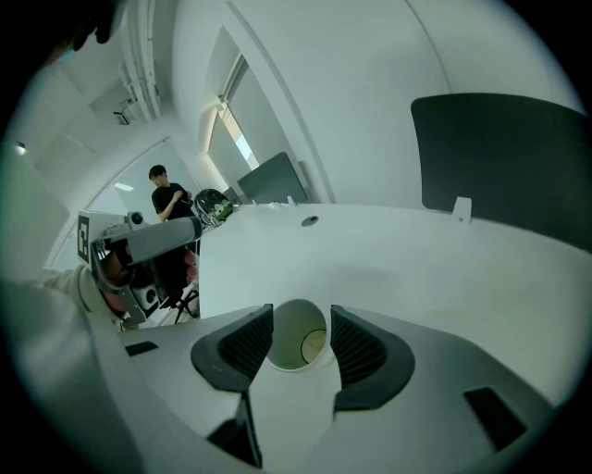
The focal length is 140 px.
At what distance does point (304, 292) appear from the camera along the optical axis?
0.275 m

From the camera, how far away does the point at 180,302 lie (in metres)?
1.570

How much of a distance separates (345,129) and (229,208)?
1399 mm

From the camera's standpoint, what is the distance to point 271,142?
865 mm

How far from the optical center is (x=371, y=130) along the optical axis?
31.6 centimetres

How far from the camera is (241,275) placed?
411 mm

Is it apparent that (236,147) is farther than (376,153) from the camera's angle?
Yes

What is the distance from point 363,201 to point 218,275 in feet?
2.051

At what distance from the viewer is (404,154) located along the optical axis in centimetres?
29.8

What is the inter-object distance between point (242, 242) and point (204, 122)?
1460 millimetres

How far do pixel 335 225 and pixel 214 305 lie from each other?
0.432 meters

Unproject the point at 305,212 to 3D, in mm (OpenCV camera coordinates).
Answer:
(29, -103, 575)

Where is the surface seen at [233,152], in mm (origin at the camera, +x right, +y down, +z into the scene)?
(-670, -874, 1228)

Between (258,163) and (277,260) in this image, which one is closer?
(277,260)

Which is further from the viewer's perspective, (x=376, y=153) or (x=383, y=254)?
(x=376, y=153)

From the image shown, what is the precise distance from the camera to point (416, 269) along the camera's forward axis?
0.668ft

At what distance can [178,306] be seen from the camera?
157.2cm
